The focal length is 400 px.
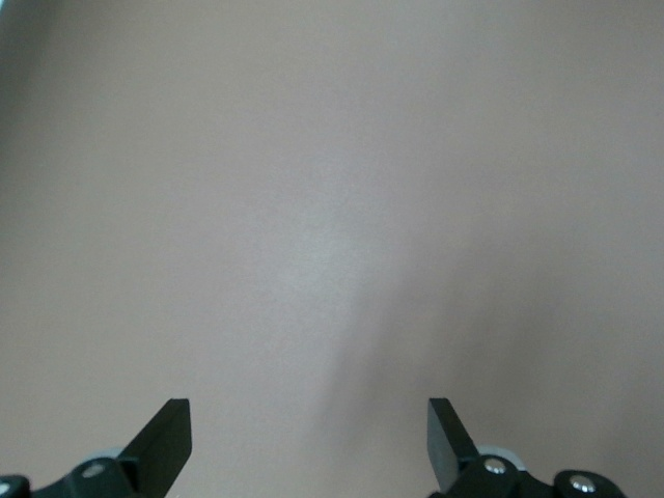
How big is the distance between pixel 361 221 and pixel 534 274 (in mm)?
149

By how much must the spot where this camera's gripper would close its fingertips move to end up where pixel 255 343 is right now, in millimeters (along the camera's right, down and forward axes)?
(-58, 16, 183)

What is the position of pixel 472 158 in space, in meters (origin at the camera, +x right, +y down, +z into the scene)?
(0.116, -0.080, 0.338)

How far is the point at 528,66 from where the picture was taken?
1.106ft

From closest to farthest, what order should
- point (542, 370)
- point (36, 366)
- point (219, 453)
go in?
point (542, 370)
point (219, 453)
point (36, 366)

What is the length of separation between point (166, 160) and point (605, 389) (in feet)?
1.38

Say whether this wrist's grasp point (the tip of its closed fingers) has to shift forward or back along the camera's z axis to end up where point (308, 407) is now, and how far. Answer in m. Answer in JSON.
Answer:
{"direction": "forward", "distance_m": 0.176}

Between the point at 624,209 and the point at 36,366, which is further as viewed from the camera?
the point at 36,366

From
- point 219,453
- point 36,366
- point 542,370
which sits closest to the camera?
point 542,370

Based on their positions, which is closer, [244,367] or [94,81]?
[244,367]

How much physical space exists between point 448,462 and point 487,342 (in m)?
0.23

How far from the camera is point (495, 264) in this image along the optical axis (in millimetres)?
331

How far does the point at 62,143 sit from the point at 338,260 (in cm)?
28.6

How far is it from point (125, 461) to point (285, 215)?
0.839 ft

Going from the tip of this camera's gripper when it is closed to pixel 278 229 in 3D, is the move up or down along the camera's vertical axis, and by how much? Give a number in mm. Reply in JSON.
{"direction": "up", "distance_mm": 83}

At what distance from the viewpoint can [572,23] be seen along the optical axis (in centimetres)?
33.5

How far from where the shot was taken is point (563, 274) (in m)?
0.33

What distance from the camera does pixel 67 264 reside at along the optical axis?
37.0cm

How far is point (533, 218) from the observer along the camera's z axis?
33.0cm

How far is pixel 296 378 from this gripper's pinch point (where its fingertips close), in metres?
0.18

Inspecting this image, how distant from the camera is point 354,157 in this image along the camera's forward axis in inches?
13.71

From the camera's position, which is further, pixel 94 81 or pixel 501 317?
pixel 94 81

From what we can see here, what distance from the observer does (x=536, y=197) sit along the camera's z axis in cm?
33.0

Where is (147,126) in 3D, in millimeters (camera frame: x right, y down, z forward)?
(-173, -118, 370)

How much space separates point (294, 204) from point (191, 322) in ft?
0.45

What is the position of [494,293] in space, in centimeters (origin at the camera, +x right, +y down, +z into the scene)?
(13.1, 3.3, 33.0)

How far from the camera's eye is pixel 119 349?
360 mm
